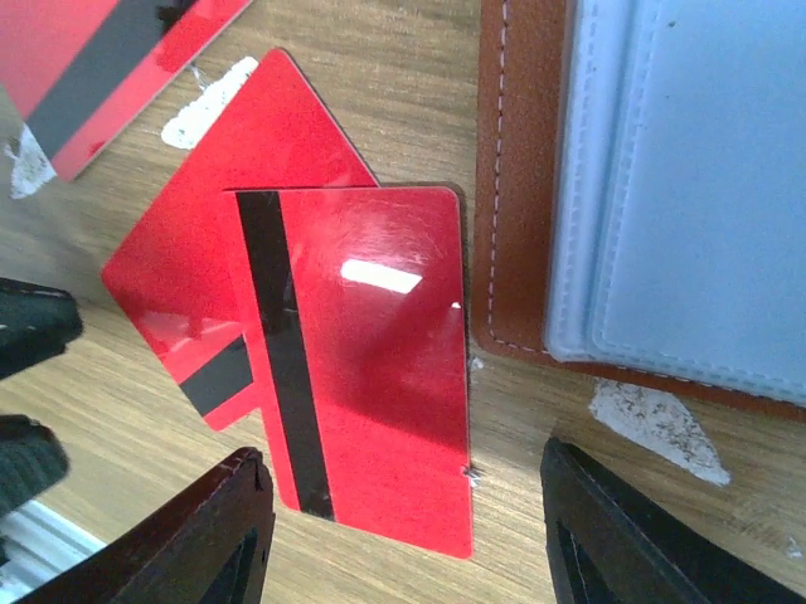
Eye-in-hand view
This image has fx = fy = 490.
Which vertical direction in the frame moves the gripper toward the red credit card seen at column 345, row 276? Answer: Up.
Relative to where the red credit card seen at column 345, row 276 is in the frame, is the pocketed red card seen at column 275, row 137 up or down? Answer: Up.
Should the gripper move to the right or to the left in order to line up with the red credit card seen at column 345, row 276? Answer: Left.
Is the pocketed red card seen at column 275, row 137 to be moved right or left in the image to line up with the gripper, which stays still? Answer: Right.
